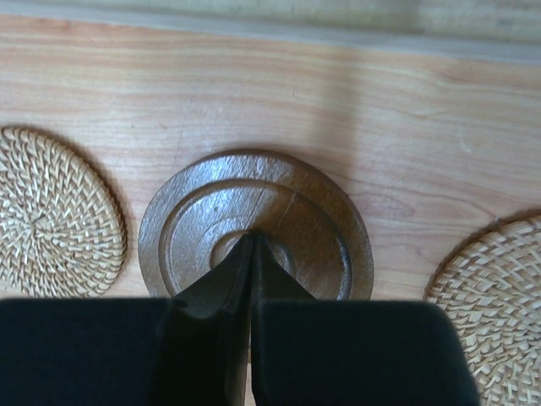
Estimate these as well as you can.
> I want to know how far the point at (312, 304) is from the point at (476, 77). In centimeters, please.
around 12.1 cm
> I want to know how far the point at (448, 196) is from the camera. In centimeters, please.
around 13.2 cm
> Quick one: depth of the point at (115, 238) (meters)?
around 0.160 m
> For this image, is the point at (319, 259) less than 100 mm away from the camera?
no
